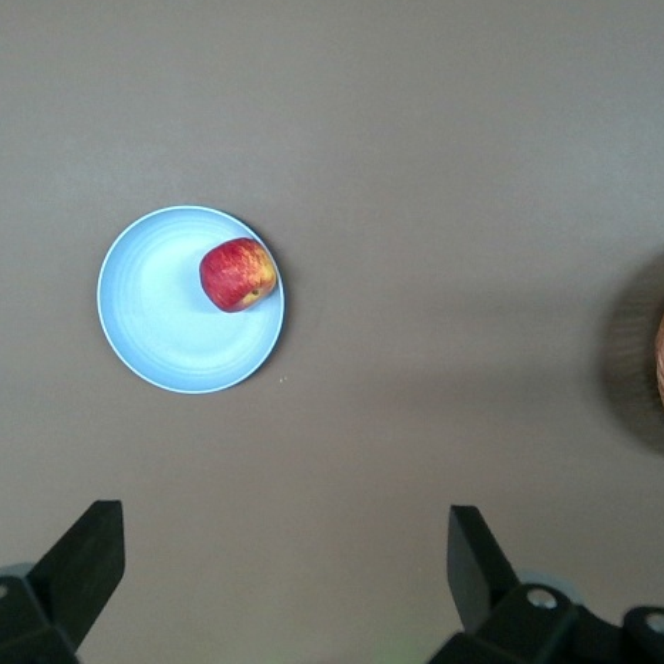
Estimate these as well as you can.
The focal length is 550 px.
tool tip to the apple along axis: 0.368 metres
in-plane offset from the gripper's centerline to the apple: 0.069 metres left, then 0.080 metres up
